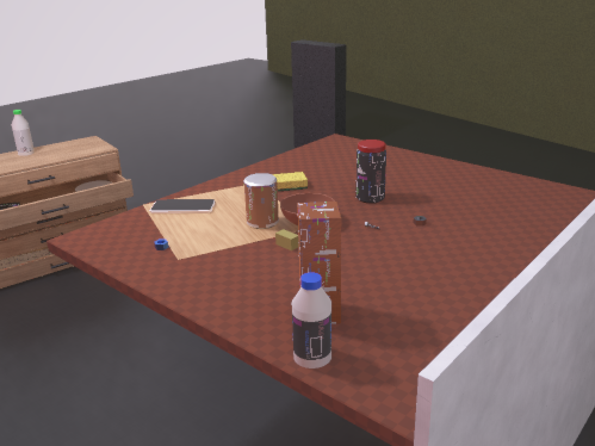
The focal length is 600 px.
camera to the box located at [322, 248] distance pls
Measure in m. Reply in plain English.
That's 0.95 m.
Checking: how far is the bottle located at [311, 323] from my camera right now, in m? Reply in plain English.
Looks like 0.87 m.
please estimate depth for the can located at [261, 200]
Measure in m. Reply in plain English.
The camera is 1.32 m from the can located at [261, 200].
